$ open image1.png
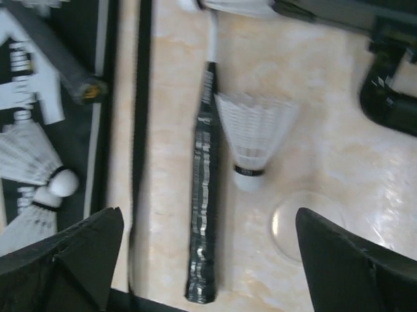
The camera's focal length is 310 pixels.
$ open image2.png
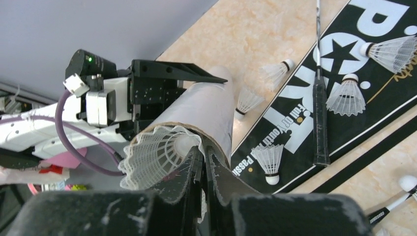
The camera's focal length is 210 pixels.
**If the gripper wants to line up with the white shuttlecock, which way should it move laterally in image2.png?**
right

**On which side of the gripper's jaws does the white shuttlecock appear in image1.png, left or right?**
left

